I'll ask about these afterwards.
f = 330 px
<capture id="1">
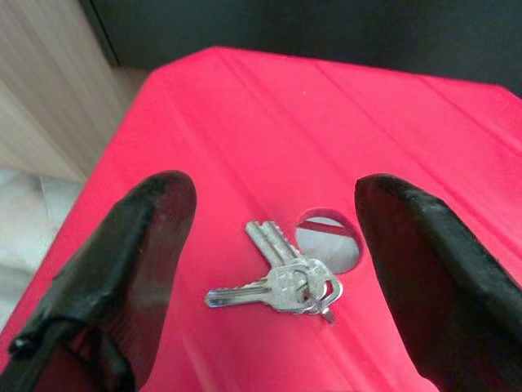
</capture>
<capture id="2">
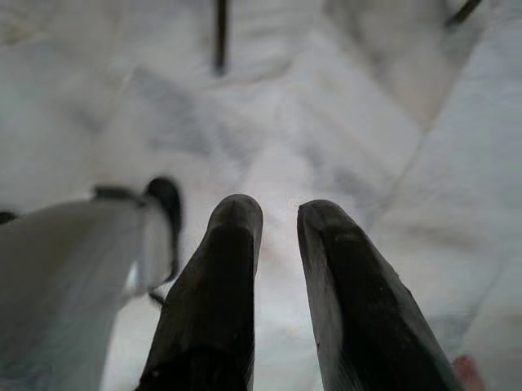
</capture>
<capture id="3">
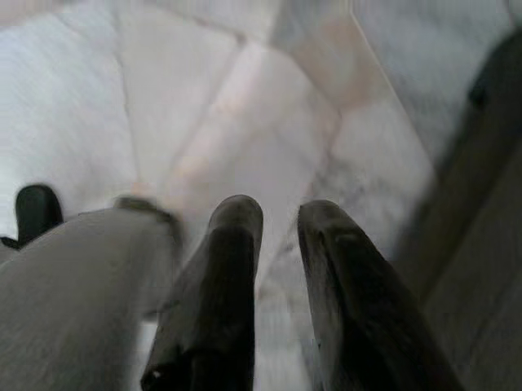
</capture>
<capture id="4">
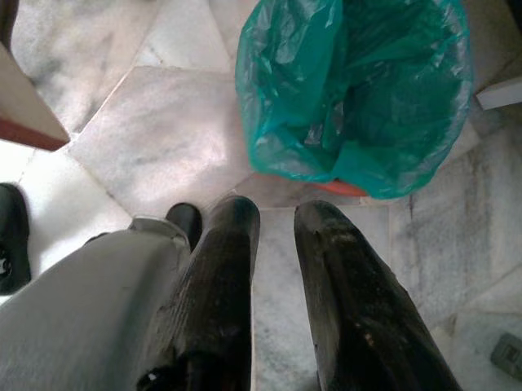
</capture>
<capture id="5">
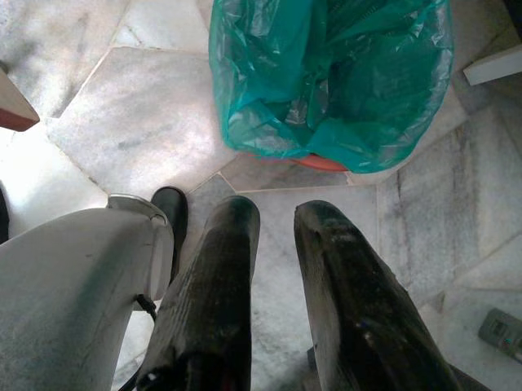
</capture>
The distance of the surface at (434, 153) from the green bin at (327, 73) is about 317 mm.
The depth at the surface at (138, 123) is 591 mm.
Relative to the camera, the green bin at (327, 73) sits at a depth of 528 mm.
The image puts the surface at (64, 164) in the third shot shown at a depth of 580 mm.
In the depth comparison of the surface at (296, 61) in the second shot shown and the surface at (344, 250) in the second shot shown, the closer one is the surface at (344, 250) in the second shot shown.
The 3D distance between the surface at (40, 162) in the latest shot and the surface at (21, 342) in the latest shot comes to 570 mm.
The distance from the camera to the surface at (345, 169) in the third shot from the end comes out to 676 mm.
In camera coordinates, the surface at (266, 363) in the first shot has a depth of 120 mm.
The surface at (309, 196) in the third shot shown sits 671 mm from the camera.
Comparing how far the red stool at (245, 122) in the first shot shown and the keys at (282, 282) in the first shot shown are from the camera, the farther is the red stool.
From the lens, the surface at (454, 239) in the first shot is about 61 mm away.
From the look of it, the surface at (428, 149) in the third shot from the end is 695 mm from the camera.
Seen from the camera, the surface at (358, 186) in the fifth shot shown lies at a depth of 640 mm.
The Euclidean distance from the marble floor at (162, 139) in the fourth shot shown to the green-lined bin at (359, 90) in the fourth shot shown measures 355 mm.
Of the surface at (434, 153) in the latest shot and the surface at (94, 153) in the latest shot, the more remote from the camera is the surface at (434, 153) in the latest shot.
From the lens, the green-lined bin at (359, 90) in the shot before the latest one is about 532 mm away.
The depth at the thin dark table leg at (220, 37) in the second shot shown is 515 mm.
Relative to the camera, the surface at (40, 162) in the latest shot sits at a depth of 578 mm.
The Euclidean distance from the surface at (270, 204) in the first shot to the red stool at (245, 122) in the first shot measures 57 mm.
